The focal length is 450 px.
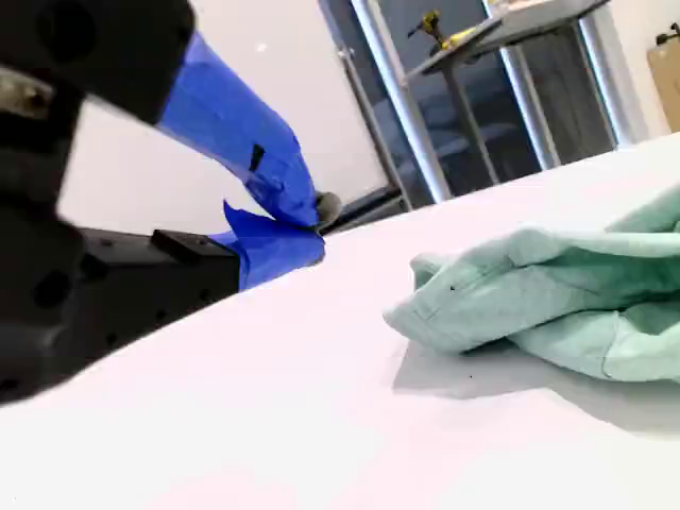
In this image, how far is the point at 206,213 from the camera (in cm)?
80.5

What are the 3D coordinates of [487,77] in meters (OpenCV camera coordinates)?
(0.495, -0.748, 1.860)

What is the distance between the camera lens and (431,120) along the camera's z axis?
6.041 ft

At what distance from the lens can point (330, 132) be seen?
1014mm

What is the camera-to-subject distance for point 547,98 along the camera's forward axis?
74.05 inches

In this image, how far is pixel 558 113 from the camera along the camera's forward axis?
1.89 metres

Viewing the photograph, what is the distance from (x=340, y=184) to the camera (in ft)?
3.35

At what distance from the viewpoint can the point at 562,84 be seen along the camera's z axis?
6.148ft

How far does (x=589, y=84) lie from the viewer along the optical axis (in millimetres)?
1876

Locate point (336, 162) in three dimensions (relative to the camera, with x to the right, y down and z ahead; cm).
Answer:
(-6.2, -20.7, 102.0)

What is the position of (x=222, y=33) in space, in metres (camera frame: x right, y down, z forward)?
(-0.269, -0.446, 0.889)

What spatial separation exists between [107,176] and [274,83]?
395mm

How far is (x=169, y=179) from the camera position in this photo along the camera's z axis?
77.5cm

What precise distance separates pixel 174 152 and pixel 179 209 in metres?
0.11

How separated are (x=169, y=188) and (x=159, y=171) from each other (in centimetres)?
3.3
